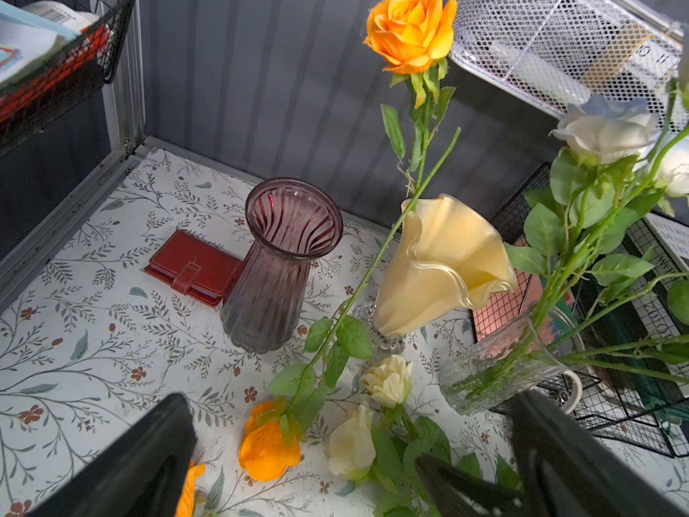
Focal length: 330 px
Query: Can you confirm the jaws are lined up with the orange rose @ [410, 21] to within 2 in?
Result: No.
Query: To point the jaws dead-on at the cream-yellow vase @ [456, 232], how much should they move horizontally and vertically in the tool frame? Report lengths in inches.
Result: Right by 5.5 in, down by 4.8 in.
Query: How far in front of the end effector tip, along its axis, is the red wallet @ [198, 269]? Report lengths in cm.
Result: 31.6 cm.
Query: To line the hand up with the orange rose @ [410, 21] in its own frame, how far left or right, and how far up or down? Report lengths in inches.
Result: Right by 1.7 in, up by 3.8 in.
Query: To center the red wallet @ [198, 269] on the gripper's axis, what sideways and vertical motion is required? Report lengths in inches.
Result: Left by 8.0 in, down by 6.9 in.
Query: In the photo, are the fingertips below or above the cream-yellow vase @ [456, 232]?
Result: Below.
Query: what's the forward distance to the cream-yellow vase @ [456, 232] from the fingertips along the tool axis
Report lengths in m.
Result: 0.316 m.
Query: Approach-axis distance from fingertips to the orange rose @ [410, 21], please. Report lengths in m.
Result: 0.202 m.
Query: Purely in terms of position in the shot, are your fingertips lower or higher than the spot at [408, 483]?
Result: Higher.
